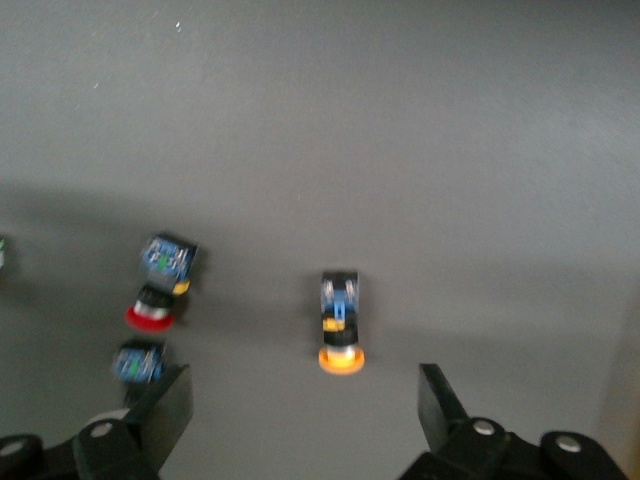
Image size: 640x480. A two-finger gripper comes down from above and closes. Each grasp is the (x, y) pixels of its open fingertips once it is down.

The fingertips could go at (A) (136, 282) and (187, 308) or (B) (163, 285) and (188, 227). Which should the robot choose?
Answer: A

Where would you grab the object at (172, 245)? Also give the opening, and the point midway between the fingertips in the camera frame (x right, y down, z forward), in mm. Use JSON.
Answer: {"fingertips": [[140, 268], [201, 293]], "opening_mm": 57, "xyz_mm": [-133, 35, 338]}

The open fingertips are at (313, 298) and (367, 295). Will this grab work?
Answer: Yes

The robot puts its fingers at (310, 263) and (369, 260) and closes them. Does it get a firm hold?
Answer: No

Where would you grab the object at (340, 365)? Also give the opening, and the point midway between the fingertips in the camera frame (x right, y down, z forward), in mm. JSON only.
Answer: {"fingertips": [[311, 317], [369, 318]], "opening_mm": 49, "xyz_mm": [15, 66, 333]}

